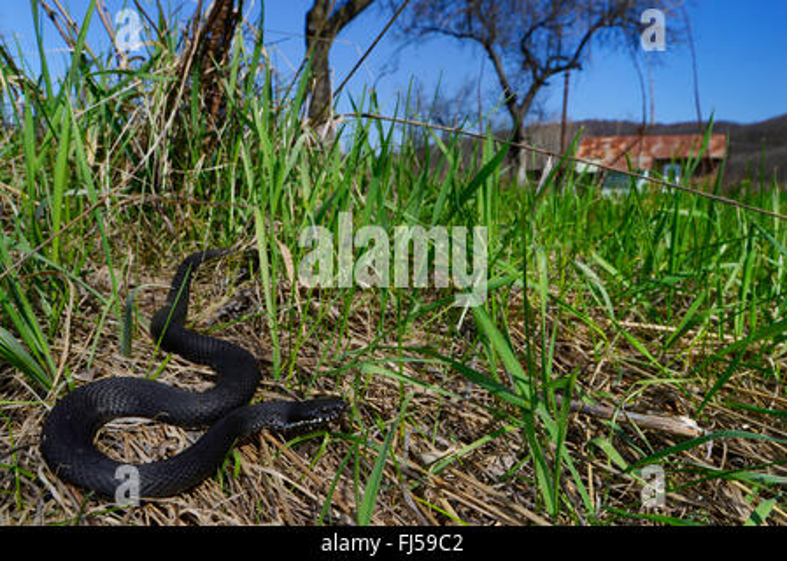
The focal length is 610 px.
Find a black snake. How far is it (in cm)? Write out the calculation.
Pixel: (170, 407)
Edges: (44, 456), (339, 400)
Apparent size = sqrt((339 - 44)**2 + (456 - 400)**2) = 300 px
True size ~ 24.2 cm
Depth = focal length * true size / apparent size = 610 * 24.2 / 300 = 49.2 cm
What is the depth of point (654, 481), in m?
0.445
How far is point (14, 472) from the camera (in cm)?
43.0
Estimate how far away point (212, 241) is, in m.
0.726
